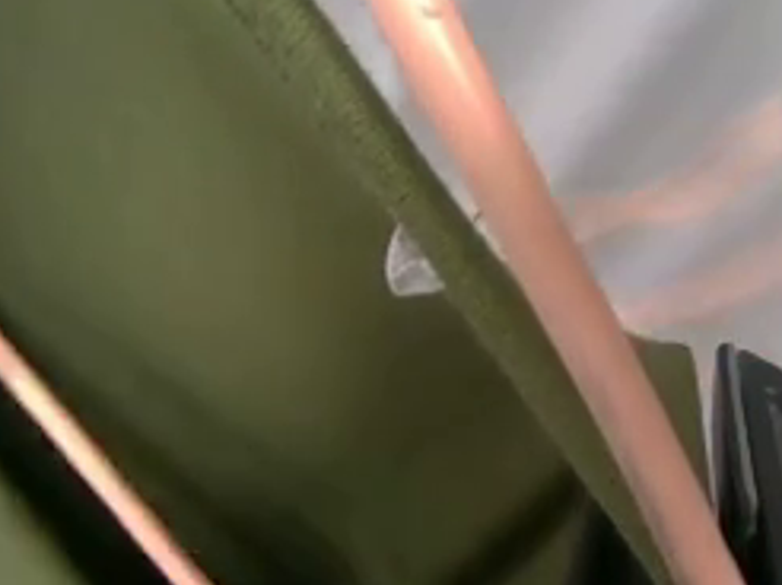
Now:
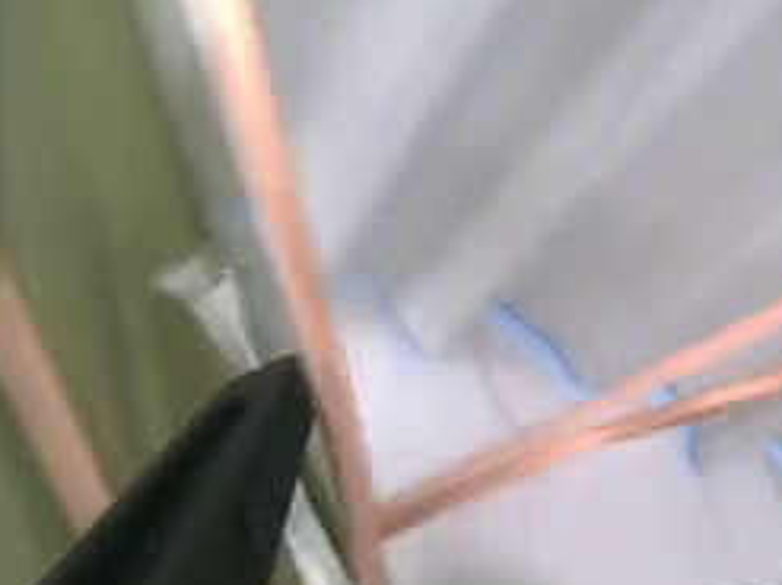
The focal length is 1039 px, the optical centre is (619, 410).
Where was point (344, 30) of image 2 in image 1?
[527, 74]
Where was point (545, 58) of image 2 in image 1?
[692, 112]
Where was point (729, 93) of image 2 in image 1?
out of view
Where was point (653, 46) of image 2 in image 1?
out of view
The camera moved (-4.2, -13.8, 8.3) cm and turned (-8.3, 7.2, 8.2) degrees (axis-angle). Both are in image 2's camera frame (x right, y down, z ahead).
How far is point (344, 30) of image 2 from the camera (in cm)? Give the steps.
Same point in image 1: (527, 74)
Lens distortion: small
With the camera's turn undone = (527, 74) rotated by (8.3, -7.2, -8.2) degrees = (321, -83)
Disparity in y = -83 - 30 = -113 px
Pixels from centre = -83 - 410 = -493 px
Depth = (focal length * move down - pixels from centre * move ahead) / disparity = (1039 * (-13.8) - (-493) * 8.3) / (-113) = (-14338.2 - (-4091.9)) / (-113) = -10246.3 / (-113) = 90.7 cm
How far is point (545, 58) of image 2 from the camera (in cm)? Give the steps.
Same point in image 1: (692, 112)
Lens distortion: small
With the camera's turn undone = (692, 112) rotated by (8.3, -7.2, -8.2) degrees = (505, -58)
Disparity in y = -58 - 58 = -116 px
Pixels from centre = -58 - 410 = -468 px
Depth = (focal length * move down - pixels from centre * move ahead) / disparity = (1039 * (-13.8) - (-468) * 8.3) / (-116) = (-14338.2 - (-3884.4)) / (-116) = -10453.8 / (-116) = 90.1 cm
